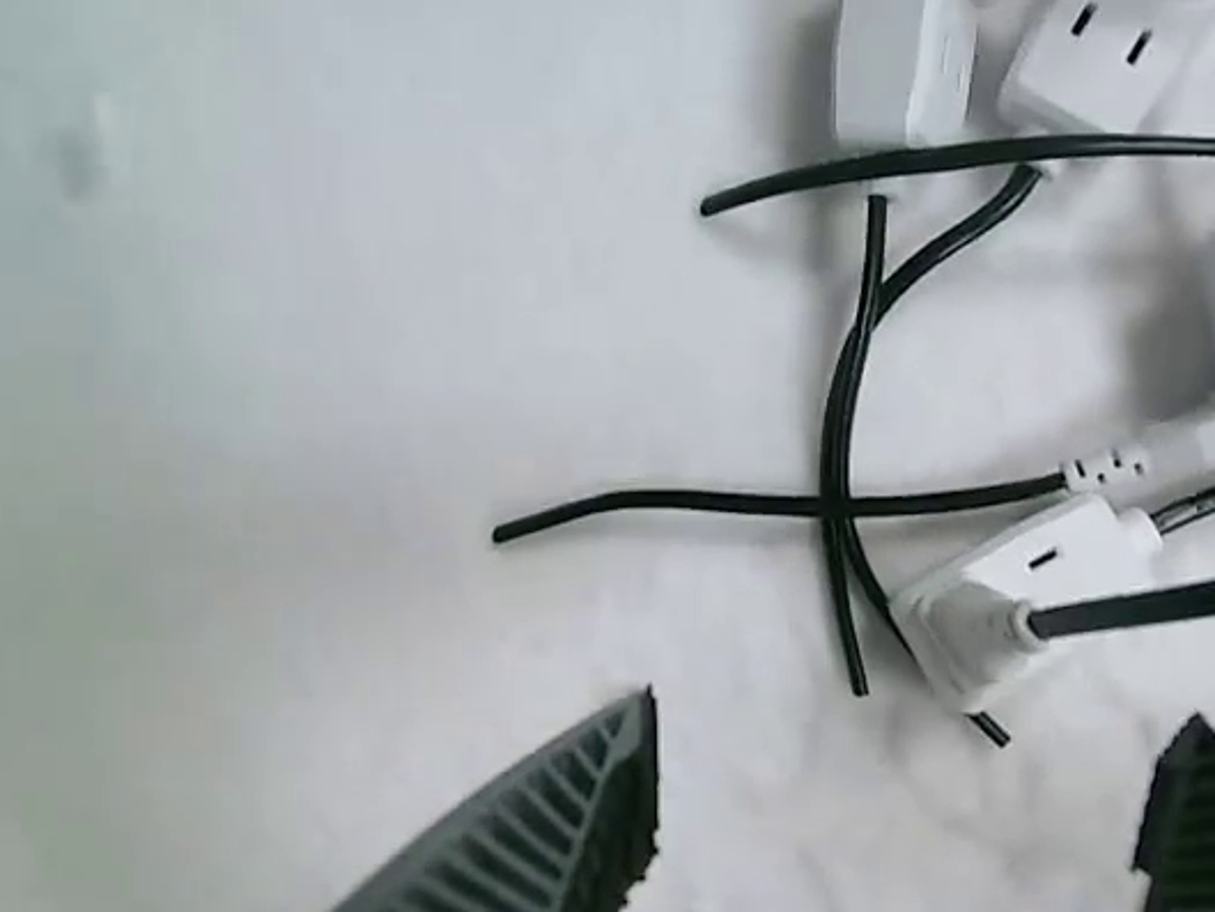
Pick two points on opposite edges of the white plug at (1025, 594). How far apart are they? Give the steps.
Real size ≈ 5.6 cm
Endpoints: (920, 665), (1144, 516)
Size in the image = sqrt((1144 - 920)^2 + (665 - 516)^2) = 269 px
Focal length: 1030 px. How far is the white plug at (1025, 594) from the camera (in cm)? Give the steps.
Distance from the camera = focal length * real size / size in the image = 1030 * 5.6 / 269 = 21.4 cm
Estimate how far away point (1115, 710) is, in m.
0.230
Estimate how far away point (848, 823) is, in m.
0.239
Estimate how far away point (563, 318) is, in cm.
23.5
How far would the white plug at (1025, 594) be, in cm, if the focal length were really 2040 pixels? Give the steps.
Distance from the camera = focal length * real size / size in the image = 2040 * 5.6 / 269 = 42.5 cm
